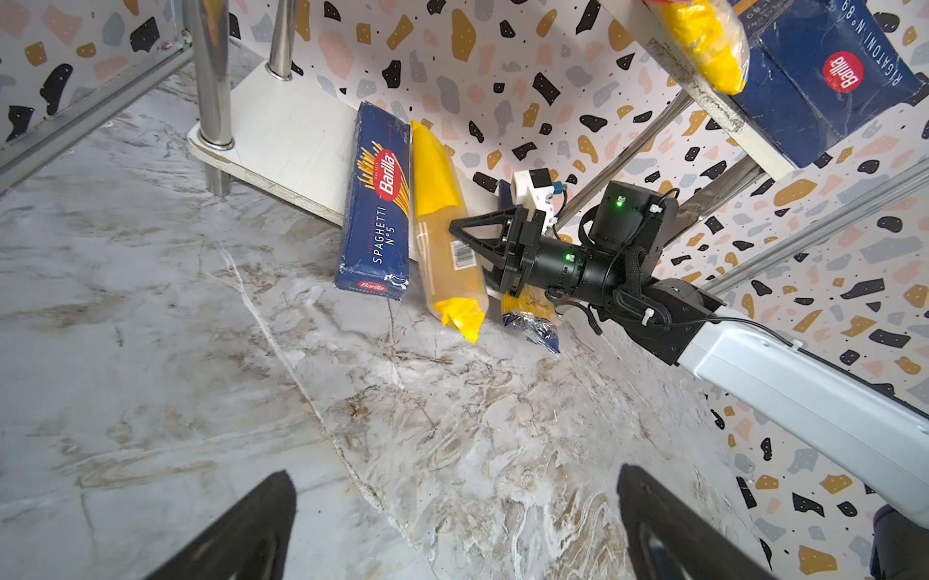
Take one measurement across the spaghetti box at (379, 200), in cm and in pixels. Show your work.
True span ≈ 6.8 cm
Opposite edges: (346, 196), (410, 204)
Span in pixels = sqrt((410 - 346)^2 + (204 - 196)^2) = 64 px
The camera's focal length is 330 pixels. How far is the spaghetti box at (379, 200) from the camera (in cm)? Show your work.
Depth = focal length * true span / span in pixels = 330 * 6.8 / 64 = 35.1 cm
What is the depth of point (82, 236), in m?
0.288
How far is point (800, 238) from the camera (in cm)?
73.5
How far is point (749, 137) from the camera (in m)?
0.272
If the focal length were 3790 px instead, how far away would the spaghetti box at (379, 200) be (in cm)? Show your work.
Depth = focal length * true span / span in pixels = 3790 * 6.8 / 64 = 402.7 cm
